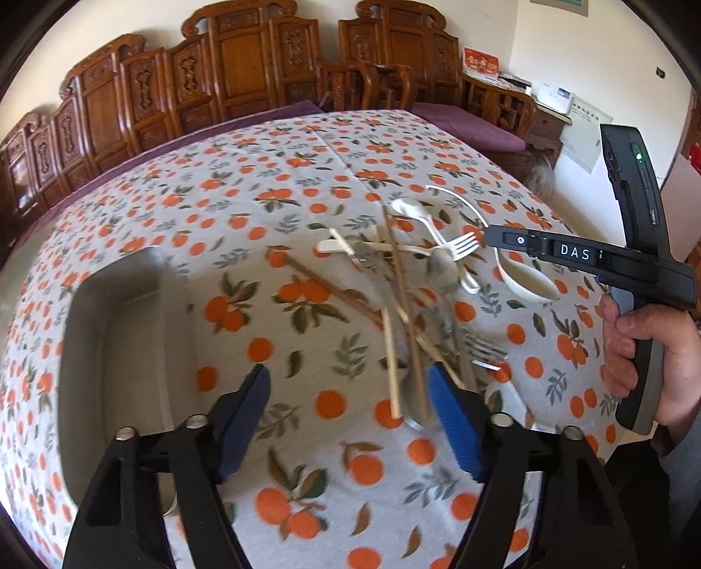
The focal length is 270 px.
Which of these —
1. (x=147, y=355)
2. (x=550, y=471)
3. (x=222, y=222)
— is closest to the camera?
(x=550, y=471)

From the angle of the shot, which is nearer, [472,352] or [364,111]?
[472,352]

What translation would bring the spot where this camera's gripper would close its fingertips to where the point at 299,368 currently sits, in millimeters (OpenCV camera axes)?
(-36, 16, 57)

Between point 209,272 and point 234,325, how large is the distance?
0.237 feet

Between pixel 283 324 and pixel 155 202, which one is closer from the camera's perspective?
pixel 283 324

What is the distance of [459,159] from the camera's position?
413 mm

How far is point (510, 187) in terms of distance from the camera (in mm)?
368

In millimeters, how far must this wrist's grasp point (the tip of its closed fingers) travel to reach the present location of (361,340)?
72

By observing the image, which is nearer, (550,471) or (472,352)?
(550,471)

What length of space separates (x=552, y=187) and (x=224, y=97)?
6.270 ft

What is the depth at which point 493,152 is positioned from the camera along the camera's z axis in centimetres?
82.5

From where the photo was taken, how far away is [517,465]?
0.053 m

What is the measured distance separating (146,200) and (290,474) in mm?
450

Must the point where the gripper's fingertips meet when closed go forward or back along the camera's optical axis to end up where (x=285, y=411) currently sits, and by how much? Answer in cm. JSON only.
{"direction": "forward", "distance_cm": 3.8}

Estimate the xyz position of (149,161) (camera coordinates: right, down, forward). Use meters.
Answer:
(-0.475, -0.323, 0.445)

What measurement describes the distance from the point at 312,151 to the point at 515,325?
15.51 inches

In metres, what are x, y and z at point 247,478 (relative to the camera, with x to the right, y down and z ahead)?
(-0.067, 0.118, 0.138)

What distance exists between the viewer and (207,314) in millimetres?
211

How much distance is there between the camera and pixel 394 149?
0.416 metres

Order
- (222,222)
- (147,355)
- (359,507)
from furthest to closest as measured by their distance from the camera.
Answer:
(222,222)
(147,355)
(359,507)

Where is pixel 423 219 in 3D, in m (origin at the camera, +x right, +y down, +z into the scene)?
(0.077, -0.082, 0.270)

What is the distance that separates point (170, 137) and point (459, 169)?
3.947 feet

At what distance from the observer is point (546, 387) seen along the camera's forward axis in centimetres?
17.5

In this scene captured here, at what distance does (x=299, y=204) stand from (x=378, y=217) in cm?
9.5

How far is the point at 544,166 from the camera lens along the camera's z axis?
119.1cm

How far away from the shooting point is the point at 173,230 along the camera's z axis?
281mm

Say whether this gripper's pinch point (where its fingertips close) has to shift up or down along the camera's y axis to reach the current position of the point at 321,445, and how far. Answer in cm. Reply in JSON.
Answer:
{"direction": "down", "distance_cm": 6.1}
